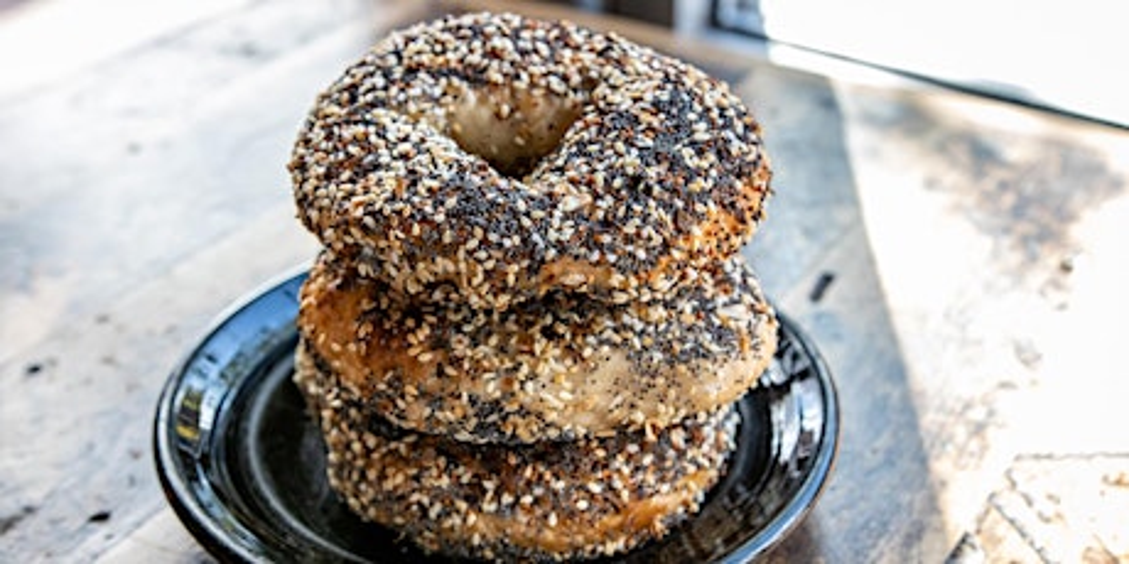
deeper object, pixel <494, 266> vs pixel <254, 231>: pixel <254, 231>
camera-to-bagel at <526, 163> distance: 52.4 cm
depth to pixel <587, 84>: 51.9 cm
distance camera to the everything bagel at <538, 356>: 48.2 cm
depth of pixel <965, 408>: 58.4 cm
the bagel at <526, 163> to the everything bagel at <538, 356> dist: 6.4 cm
